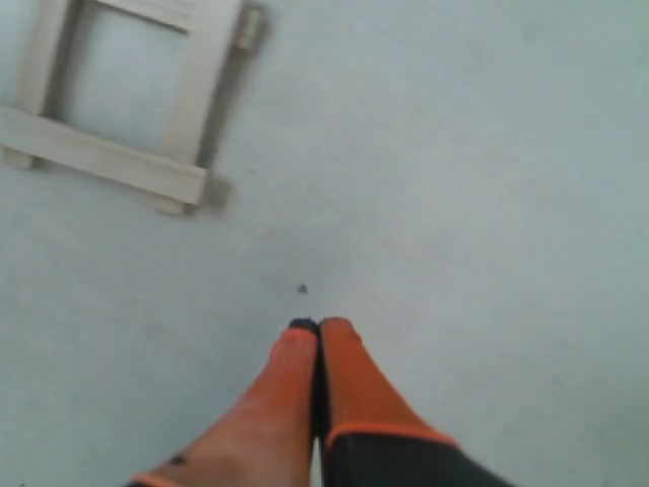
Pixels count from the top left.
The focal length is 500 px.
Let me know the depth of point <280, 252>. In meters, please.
0.246 meters

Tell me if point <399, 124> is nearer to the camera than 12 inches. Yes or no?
yes

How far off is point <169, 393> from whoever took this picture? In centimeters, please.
25.3 centimeters

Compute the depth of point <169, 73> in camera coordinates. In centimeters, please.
24.2 centimeters

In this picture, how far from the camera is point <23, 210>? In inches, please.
9.8 inches

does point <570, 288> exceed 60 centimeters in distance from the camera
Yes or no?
no

